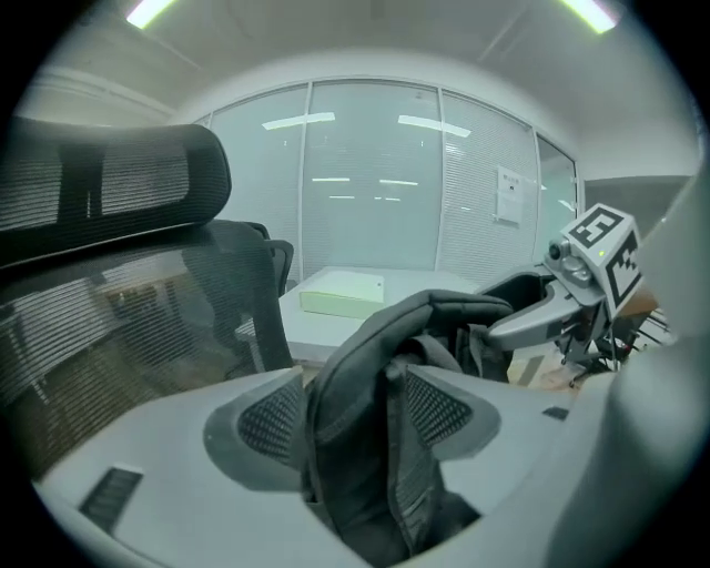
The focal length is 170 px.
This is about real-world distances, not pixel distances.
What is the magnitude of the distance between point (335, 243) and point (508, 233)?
1492 mm

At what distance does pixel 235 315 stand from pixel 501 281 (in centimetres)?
34.8

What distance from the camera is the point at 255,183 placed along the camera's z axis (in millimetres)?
1131

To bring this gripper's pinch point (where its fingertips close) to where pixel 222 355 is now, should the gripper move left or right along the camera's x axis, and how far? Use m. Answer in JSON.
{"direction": "left", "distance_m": 0.172}

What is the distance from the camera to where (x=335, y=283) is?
0.565 metres

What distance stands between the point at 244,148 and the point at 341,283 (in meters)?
1.561

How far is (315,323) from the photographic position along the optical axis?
41.9 centimetres

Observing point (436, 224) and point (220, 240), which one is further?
point (436, 224)

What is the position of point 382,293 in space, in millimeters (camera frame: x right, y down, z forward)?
(77, 28, 497)

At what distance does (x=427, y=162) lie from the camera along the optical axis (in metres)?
1.036

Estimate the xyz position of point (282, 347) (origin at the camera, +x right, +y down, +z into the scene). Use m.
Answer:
(-0.125, 0.107, 0.259)

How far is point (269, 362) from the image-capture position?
9.04 inches

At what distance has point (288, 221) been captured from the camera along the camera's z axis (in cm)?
120.7

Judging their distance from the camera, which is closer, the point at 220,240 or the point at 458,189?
the point at 220,240

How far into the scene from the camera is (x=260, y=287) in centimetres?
22.7

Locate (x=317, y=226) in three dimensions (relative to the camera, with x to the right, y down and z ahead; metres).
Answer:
(-0.293, -0.435, 1.212)

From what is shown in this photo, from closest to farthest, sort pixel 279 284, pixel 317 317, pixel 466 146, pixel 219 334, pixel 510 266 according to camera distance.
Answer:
pixel 219 334 < pixel 317 317 < pixel 279 284 < pixel 466 146 < pixel 510 266

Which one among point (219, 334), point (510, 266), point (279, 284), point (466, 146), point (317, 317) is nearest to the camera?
point (219, 334)

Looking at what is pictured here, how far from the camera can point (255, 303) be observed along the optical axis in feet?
0.713

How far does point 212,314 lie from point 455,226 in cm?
145.1

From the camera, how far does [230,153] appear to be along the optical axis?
1054mm

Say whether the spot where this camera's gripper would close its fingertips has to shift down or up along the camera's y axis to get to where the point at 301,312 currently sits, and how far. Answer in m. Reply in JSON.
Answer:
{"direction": "down", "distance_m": 0.029}

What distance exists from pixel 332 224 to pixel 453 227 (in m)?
0.931

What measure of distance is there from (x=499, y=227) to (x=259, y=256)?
168.7 cm

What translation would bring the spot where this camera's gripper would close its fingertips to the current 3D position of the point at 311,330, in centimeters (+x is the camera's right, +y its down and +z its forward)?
(-11.7, 5.7, 27.7)

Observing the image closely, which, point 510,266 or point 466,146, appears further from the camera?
point 510,266

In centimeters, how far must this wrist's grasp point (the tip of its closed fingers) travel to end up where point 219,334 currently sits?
18.0
